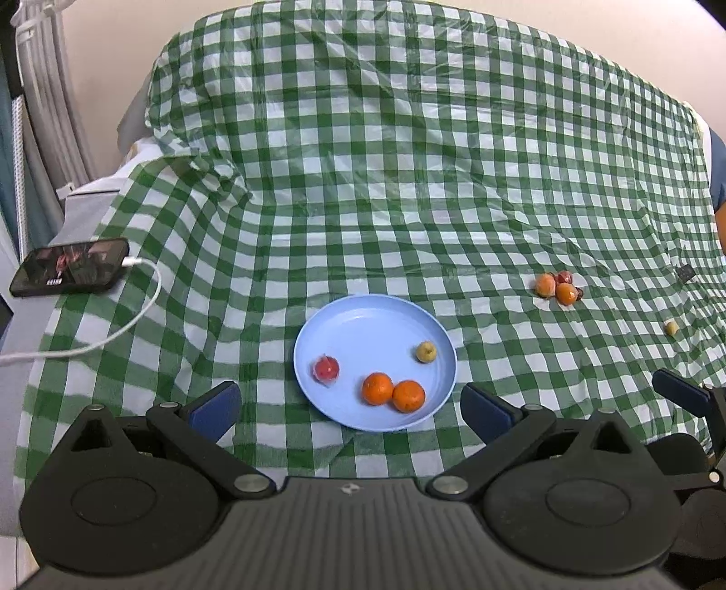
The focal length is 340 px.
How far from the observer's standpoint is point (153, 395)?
270 mm

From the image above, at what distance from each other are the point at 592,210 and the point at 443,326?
56.1 cm

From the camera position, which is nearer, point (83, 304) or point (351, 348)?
point (83, 304)

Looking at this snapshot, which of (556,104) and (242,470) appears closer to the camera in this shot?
(242,470)

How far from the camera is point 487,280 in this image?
540 mm

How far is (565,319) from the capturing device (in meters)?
0.49

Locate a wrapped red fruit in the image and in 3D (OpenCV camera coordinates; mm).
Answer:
(326, 368), at (-32, 77, 388)

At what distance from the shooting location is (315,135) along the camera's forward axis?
58.8 centimetres

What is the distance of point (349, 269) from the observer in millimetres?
543

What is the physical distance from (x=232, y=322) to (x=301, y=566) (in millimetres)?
436

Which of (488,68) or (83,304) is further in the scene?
(488,68)

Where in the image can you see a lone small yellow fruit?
(672, 327)

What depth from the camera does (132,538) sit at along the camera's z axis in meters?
0.04

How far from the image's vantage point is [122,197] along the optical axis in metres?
0.37

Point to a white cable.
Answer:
(100, 344)

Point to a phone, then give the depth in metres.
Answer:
(71, 267), 0.272 metres

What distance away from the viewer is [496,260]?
1.885 feet

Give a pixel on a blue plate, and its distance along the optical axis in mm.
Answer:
(363, 318), 465 mm

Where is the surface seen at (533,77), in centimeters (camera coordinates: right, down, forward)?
(40.5, -50.5, 55.0)

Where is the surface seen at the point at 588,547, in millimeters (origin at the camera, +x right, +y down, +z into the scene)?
(39, 40, 34)

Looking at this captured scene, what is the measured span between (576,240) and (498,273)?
26.5cm

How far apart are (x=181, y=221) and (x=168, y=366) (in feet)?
0.73
